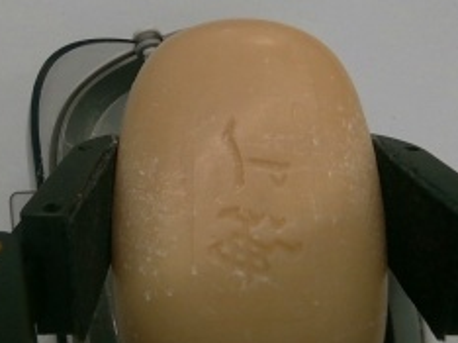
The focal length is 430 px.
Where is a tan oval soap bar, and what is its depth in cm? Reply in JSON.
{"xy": [251, 285], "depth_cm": 7.0}
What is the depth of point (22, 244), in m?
0.066
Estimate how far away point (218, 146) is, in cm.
7.7
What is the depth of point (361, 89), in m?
0.193
